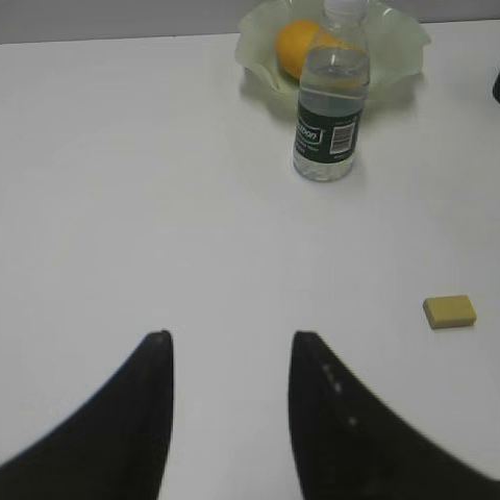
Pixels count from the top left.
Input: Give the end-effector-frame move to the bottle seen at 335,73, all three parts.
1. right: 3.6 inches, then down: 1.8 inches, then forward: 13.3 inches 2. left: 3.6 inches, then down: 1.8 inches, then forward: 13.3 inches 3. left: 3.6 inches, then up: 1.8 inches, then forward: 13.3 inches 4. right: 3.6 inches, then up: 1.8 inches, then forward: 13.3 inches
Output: 4. right: 3.6 inches, then up: 1.8 inches, then forward: 13.3 inches
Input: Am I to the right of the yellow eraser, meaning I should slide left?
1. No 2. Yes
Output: 1. No
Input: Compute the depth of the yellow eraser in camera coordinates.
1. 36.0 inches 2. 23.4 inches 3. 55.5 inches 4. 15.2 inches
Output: 4. 15.2 inches
